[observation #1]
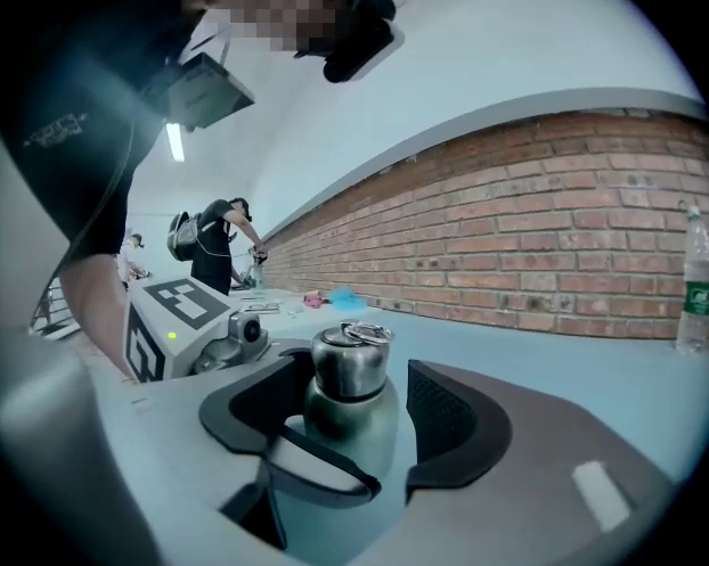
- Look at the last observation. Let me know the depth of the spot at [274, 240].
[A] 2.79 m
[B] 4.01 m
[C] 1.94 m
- C
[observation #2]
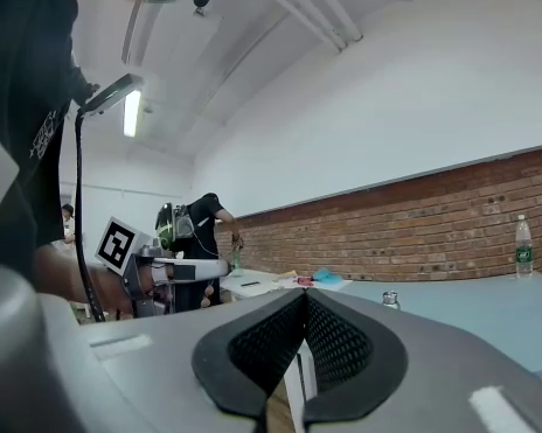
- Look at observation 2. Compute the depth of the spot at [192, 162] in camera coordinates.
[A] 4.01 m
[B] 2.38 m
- A
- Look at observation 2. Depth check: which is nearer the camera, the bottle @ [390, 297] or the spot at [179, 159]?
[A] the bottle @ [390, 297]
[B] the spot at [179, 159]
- A
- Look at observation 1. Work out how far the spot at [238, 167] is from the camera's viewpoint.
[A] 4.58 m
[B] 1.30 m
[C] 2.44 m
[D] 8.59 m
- C
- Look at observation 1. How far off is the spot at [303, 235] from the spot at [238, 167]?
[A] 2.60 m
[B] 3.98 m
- A
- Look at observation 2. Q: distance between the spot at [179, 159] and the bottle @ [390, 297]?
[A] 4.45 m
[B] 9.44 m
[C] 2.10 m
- A
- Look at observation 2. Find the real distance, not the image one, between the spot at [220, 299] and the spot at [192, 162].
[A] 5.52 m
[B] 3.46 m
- B
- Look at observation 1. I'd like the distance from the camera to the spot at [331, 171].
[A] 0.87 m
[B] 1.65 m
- A
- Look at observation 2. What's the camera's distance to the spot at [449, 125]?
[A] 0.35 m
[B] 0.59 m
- B
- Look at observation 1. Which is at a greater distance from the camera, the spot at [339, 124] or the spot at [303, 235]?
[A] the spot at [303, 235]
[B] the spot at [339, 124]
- A
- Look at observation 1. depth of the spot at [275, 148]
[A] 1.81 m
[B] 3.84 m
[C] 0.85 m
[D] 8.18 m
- A
